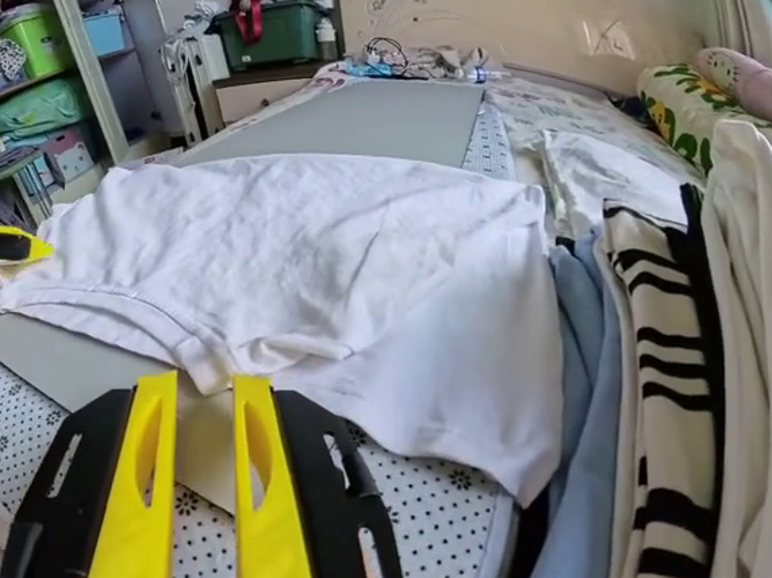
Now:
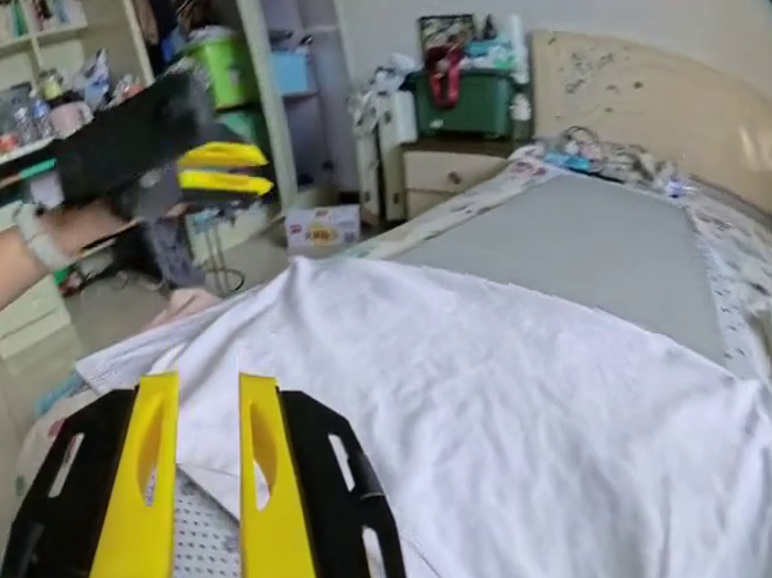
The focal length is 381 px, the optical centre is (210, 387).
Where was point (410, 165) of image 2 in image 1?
[223, 100]
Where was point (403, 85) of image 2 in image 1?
[209, 28]
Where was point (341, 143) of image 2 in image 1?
[162, 92]
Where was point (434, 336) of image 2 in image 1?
[132, 221]
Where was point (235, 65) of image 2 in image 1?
[49, 36]
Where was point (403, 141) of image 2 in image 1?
[215, 79]
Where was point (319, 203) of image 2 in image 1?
[150, 151]
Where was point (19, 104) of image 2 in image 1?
out of view
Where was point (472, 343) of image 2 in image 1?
[158, 217]
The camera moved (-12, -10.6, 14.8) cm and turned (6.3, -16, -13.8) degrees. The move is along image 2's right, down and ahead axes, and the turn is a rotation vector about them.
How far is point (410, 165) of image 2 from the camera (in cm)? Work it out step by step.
Match in image 1: (223, 100)
Lens distortion: too large to triangulate
Depth ~ 159.2 cm
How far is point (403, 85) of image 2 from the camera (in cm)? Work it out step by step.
Match in image 1: (209, 28)
Lens distortion: too large to triangulate
Depth ~ 154.7 cm
